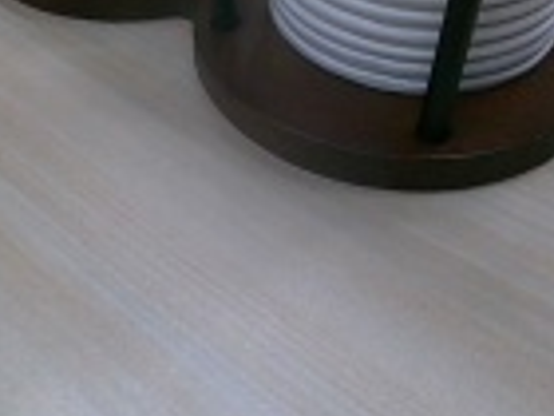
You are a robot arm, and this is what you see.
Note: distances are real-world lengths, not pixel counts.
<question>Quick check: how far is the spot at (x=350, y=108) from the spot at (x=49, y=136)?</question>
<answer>75 millimeters</answer>
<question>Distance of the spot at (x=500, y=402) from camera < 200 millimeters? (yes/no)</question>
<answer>Yes</answer>
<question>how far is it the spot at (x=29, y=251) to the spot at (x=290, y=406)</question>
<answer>68 millimeters</answer>
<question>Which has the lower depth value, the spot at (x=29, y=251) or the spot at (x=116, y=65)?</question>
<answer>The spot at (x=29, y=251)</answer>
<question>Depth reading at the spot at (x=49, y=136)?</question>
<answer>212 millimeters</answer>
